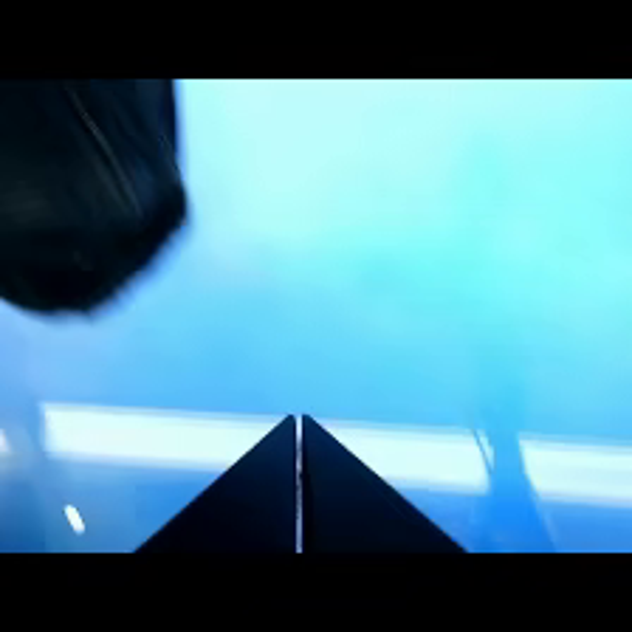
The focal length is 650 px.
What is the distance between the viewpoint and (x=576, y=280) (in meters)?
0.266

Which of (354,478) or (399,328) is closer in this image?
(354,478)

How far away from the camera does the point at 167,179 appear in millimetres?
295

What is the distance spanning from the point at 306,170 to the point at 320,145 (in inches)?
0.48

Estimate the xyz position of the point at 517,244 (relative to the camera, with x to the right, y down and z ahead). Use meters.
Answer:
(0.101, -0.044, 0.268)

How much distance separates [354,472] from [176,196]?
203 mm

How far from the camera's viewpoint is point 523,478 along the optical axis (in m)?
0.290

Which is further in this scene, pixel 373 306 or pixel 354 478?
pixel 373 306

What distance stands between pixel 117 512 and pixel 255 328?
132 mm

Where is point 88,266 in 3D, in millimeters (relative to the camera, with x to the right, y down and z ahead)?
(-90, -41, 315)

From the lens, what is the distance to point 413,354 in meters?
0.289

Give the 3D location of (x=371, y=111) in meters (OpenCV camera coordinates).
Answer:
(0.040, -0.100, 0.270)

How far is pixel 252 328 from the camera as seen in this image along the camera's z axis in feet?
0.980

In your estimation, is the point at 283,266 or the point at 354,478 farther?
the point at 283,266

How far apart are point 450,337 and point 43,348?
0.663 ft

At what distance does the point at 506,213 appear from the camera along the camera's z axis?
0.874ft

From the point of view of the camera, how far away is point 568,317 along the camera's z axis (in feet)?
0.886

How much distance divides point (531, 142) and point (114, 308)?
0.659 feet

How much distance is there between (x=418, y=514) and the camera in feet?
0.364

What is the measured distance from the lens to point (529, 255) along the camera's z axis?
0.879ft

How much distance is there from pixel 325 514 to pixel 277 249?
0.196m
